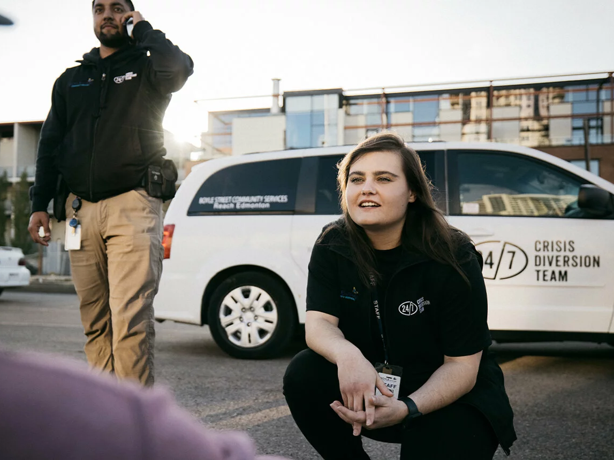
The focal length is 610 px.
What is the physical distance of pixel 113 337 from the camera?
8.08 feet

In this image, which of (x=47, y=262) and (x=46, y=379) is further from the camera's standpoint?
(x=47, y=262)

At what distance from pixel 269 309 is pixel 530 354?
2.41 meters

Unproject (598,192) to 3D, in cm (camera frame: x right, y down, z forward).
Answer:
(206, -27, 449)

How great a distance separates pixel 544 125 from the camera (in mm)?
24689

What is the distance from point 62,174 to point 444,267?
1.64 metres

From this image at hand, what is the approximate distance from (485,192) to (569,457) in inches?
98.2

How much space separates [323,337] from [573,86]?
2597 cm

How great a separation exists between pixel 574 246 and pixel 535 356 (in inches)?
51.3

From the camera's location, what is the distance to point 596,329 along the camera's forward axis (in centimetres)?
459

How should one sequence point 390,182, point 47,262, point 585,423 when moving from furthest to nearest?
1. point 47,262
2. point 585,423
3. point 390,182

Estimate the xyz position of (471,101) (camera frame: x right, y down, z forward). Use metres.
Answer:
(6.54, -5.15, 25.01)

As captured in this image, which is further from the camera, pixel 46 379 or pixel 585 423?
pixel 585 423

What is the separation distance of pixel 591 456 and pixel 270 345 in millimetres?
2602

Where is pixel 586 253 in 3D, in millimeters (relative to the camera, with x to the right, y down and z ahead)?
(2025, 173, 4606)

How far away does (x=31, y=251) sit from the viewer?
4899 mm

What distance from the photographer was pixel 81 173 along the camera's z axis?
8.19 ft

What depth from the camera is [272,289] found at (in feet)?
16.1

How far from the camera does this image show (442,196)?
4866 millimetres

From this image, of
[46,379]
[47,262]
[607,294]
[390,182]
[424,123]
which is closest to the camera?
[46,379]

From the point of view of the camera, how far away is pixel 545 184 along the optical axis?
4823 millimetres

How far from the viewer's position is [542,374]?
4605 millimetres

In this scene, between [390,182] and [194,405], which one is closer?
[390,182]
